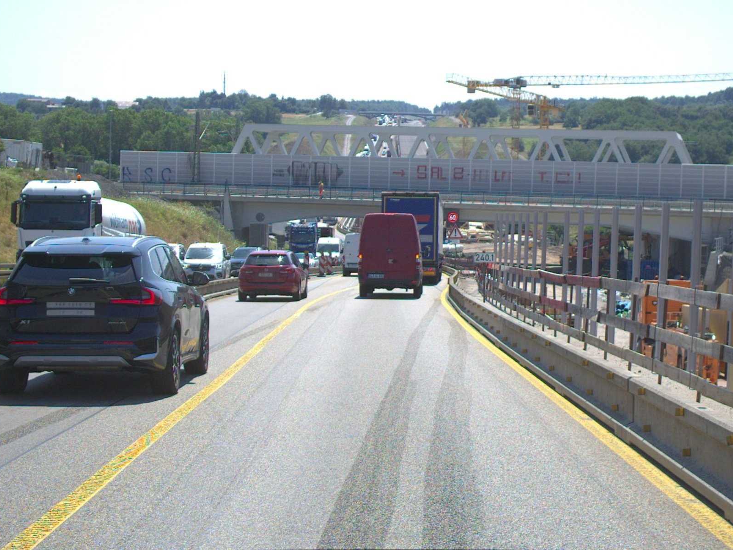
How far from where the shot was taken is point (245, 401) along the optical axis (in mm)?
15665

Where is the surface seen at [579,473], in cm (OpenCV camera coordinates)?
(148, 137, 1089)

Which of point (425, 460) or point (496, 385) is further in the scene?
point (496, 385)

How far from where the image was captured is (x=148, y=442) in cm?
1241

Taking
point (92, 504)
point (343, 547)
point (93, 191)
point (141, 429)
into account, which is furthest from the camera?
point (93, 191)

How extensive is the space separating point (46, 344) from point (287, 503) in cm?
584

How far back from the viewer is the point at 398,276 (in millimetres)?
48135

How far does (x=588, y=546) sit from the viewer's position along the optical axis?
823cm

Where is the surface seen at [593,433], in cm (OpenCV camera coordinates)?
(193, 133, 1328)

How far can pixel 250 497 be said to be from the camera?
32.2ft

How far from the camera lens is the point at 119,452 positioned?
1173 centimetres

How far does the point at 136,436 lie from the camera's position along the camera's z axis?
1268 cm

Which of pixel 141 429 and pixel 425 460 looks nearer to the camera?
pixel 425 460

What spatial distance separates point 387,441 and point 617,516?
3.68m

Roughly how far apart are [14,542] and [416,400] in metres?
8.12

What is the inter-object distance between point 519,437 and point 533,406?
247cm

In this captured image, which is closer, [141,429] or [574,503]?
[574,503]

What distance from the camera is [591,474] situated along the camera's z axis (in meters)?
10.9

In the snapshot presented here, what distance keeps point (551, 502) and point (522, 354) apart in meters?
13.3

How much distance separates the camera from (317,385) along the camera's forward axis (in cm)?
1766

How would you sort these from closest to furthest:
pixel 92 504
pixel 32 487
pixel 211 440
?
1. pixel 92 504
2. pixel 32 487
3. pixel 211 440

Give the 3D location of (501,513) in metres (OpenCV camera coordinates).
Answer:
(0.79, 1.39, 9.22)

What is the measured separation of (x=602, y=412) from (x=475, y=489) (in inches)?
173
